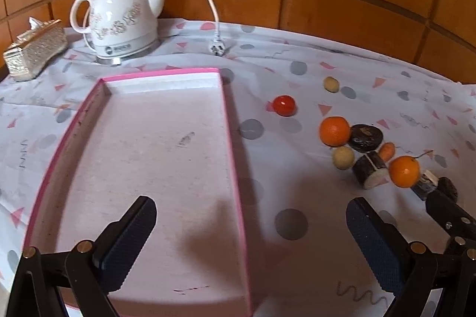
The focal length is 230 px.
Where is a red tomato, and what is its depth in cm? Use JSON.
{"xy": [284, 105], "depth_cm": 28.6}
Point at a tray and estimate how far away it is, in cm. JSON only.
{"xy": [152, 133], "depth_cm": 24.4}
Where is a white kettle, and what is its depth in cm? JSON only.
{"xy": [125, 11], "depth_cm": 32.9}
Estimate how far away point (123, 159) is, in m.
0.213
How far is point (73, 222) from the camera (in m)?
0.150
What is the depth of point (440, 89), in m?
0.450
